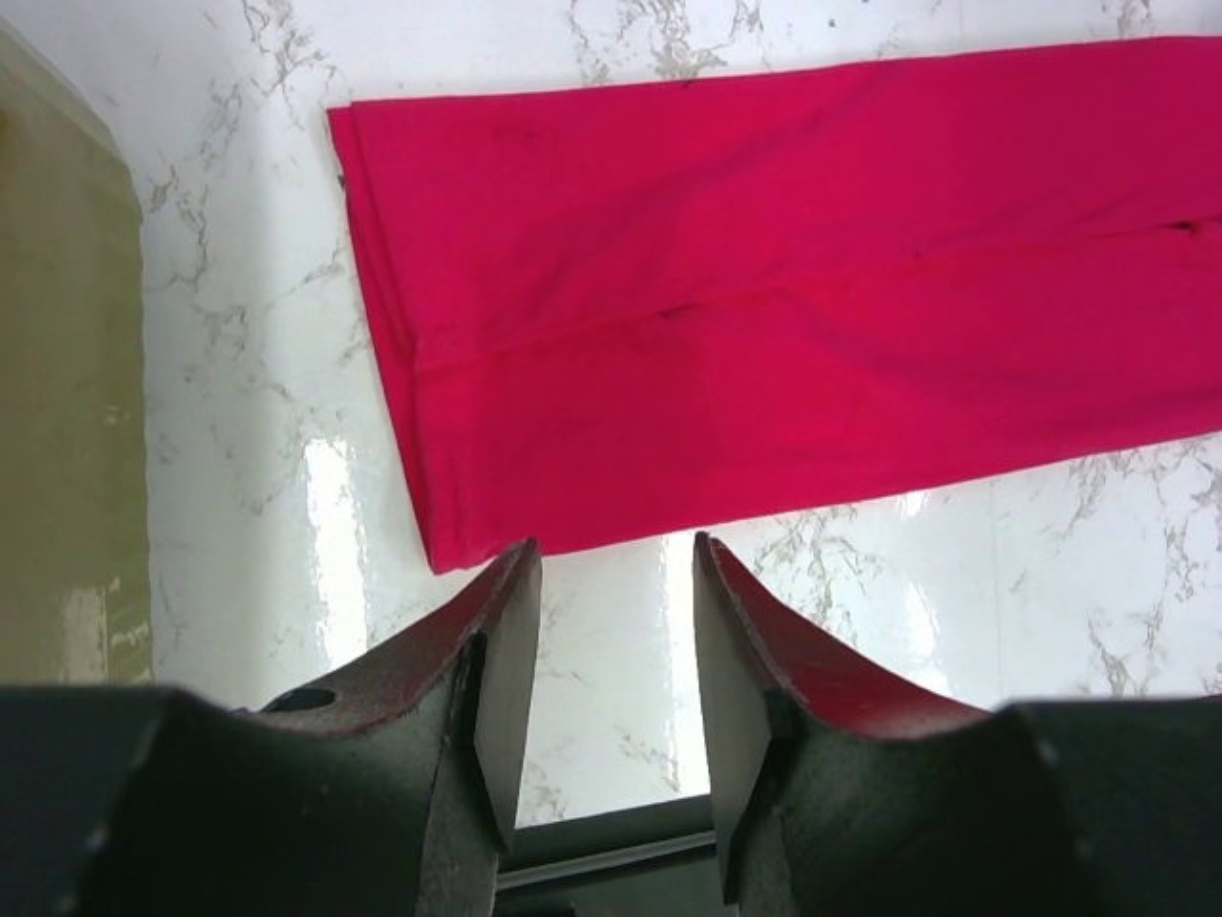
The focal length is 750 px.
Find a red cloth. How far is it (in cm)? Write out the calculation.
Pixel: (669, 306)
Edges: (775, 75), (810, 506)
Apparent size = √((810 - 775)² + (506 - 75)²) = 432 px
Real size ≈ 20.0 cm
Depth = focal length × real size / apparent size = 750 × 20.0 / 432 = 34.7 cm
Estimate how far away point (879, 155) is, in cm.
35.3
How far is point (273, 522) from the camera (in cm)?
30.2
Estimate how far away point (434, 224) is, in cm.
30.6
